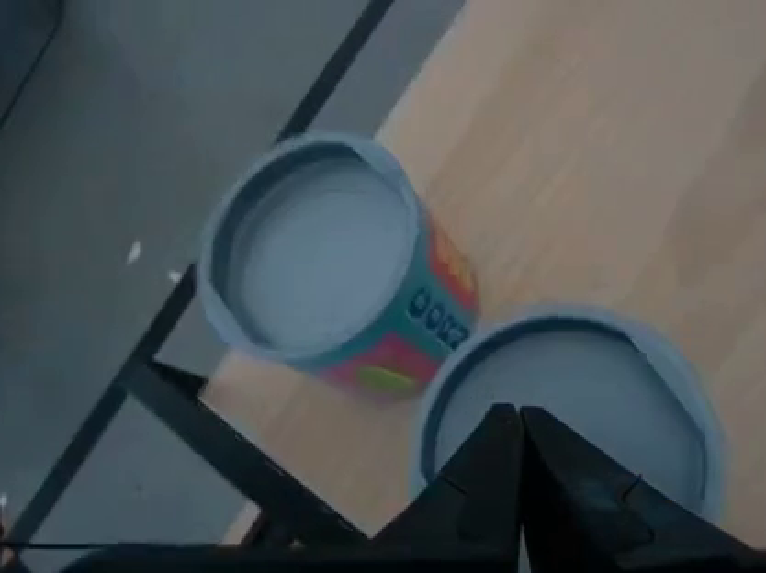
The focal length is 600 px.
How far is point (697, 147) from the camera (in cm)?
19.2
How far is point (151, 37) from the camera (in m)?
1.878
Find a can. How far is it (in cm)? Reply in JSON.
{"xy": [337, 285], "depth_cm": 15.4}
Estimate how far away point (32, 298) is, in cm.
169.0
